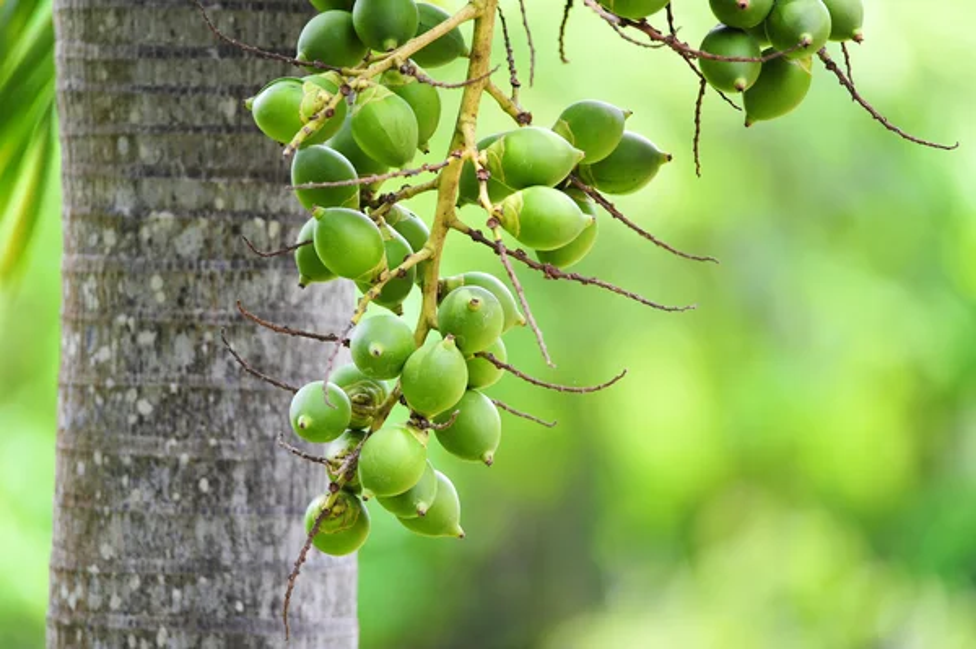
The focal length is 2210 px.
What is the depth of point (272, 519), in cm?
148.3
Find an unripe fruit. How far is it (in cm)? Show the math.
Location: (531, 158)
Endpoints: (488, 160), (583, 155)
Span in pixels = sqrt((583 - 488)**2 + (160 - 155)**2) = 95 px
Real span ~ 4.8 cm
Distance from the camera = focal length * real span / span in pixels = 2210 * 4.8 / 95 = 111.7 cm
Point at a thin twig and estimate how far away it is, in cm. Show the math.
Location: (545, 383)
Endpoints: (475, 355), (612, 384)
Span in pixels = sqrt((612 - 475)**2 + (384 - 355)**2) = 140 px
Real span ~ 7.1 cm
Distance from the camera = focal length * real span / span in pixels = 2210 * 7.1 / 140 = 112.1 cm
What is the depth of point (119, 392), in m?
1.483
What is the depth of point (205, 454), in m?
1.470
